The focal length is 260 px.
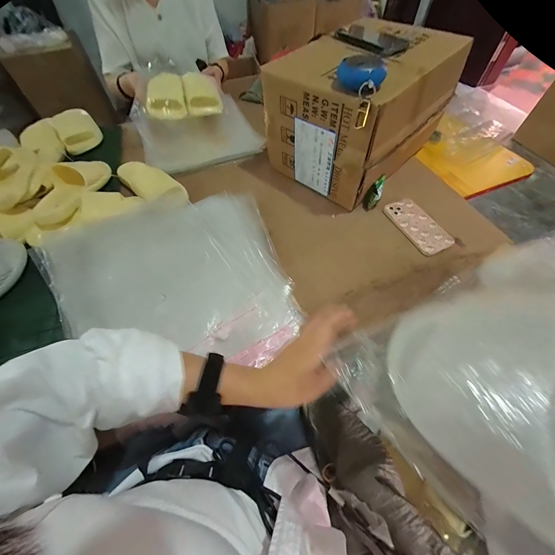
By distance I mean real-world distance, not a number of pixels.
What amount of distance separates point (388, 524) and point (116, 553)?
1.289 feet

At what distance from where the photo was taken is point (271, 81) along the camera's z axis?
551 millimetres

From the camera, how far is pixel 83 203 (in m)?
0.586

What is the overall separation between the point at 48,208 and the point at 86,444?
0.558 meters

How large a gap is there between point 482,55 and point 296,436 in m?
2.592

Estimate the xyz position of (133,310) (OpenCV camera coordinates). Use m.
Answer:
(-0.256, 0.059, 0.463)

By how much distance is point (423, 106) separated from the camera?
21.71 inches

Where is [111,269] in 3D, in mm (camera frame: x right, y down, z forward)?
(-323, -15, 508)

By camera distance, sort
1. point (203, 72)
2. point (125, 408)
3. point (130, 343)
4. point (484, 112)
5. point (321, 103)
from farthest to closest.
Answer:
point (484, 112), point (203, 72), point (321, 103), point (130, 343), point (125, 408)

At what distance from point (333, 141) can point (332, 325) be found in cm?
40.7

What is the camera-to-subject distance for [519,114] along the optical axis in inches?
69.20

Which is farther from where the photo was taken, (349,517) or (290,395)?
(349,517)

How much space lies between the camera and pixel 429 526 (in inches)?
14.90

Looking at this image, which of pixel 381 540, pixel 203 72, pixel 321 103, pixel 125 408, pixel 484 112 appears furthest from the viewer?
pixel 484 112

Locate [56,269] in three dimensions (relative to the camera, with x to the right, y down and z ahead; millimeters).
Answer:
(-420, -15, 495)

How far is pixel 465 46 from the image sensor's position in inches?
21.53

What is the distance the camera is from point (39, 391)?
0.214 m

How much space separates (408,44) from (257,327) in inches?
25.92

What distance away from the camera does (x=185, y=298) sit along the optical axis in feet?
1.597

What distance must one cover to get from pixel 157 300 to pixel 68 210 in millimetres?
331

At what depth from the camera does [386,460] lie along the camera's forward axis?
437mm

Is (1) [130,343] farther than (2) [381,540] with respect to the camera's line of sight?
No

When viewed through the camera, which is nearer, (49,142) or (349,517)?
(349,517)
